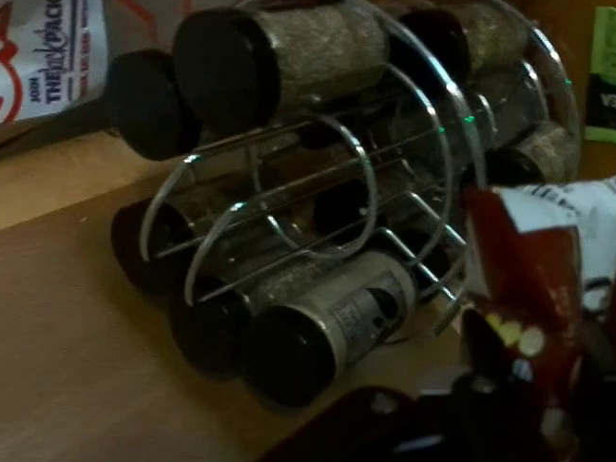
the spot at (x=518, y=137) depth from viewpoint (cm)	38
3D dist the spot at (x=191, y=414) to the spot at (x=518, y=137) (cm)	23
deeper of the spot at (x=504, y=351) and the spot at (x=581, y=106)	spot at (x=581, y=106)
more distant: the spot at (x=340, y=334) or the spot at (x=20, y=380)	spot at (x=20, y=380)
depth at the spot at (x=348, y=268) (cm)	33
